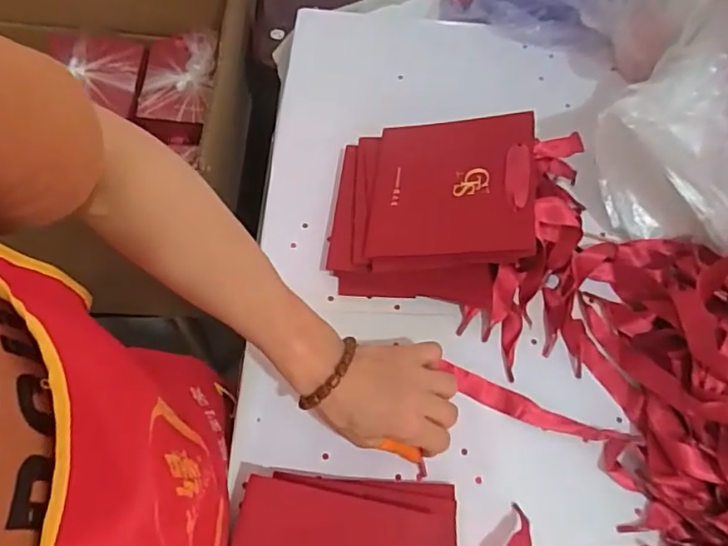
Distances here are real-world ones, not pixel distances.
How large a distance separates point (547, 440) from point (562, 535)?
2.74 inches

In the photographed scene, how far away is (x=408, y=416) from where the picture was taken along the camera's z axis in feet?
1.25

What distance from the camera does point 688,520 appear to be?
1.367ft

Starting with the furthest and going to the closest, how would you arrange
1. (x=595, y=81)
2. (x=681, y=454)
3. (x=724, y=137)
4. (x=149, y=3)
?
1. (x=149, y=3)
2. (x=595, y=81)
3. (x=724, y=137)
4. (x=681, y=454)

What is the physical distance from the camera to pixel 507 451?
1.462ft

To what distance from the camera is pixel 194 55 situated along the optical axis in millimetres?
811

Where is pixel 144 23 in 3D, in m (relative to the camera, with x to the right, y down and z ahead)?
(-0.336, -0.381, 0.844)

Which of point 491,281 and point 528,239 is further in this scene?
point 491,281

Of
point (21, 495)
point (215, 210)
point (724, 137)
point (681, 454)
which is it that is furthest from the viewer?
point (724, 137)

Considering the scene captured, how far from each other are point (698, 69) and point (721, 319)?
22.9 cm

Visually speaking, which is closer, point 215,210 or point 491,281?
point 215,210

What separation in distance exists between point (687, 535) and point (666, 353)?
0.454 ft

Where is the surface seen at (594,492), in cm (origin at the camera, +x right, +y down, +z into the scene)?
(18.1, 17.2, 43.3)

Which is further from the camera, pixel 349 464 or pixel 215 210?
pixel 349 464

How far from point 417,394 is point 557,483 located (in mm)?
145

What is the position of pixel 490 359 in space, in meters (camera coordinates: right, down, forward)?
(0.110, 0.076, 0.481)

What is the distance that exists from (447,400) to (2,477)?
0.31 meters

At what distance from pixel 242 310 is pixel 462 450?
21.3 centimetres

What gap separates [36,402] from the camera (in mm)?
173

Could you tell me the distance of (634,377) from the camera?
0.47 meters

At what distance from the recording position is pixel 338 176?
1.789 feet

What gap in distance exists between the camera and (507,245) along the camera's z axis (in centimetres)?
42.9

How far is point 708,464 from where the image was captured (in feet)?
1.36
